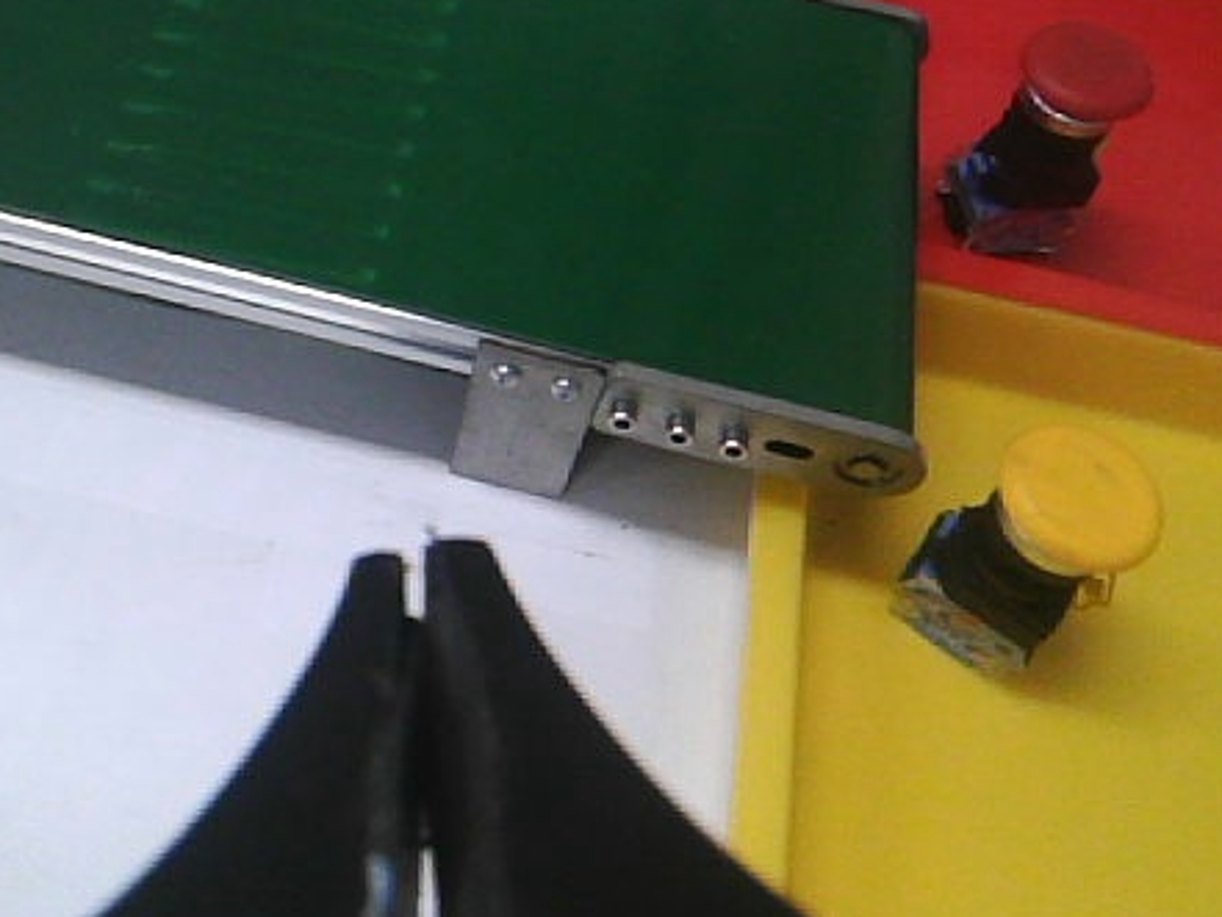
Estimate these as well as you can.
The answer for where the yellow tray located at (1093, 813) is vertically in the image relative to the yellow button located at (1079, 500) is down.
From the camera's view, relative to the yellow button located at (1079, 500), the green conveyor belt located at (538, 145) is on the left.
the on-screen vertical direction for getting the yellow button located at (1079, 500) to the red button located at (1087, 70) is up
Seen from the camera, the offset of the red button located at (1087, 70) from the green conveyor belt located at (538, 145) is 161 mm to the right, 23 mm up and 21 mm forward.
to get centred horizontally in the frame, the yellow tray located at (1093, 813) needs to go left.
